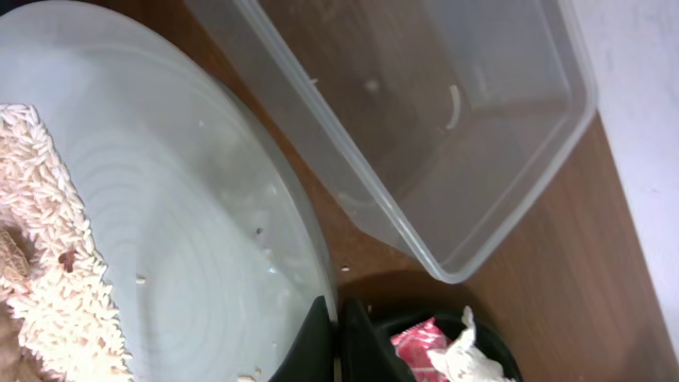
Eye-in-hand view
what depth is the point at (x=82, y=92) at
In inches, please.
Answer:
I'd estimate 4.4 in.
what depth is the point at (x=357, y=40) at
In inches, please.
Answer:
I'd estimate 10.2 in.
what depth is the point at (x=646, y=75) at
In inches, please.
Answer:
I'd estimate 14.3 in.
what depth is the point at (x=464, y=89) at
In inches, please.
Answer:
I'd estimate 12.3 in.
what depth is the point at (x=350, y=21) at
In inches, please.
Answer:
I'd estimate 10.1 in.
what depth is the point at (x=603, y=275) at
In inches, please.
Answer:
I'd estimate 18.2 in.
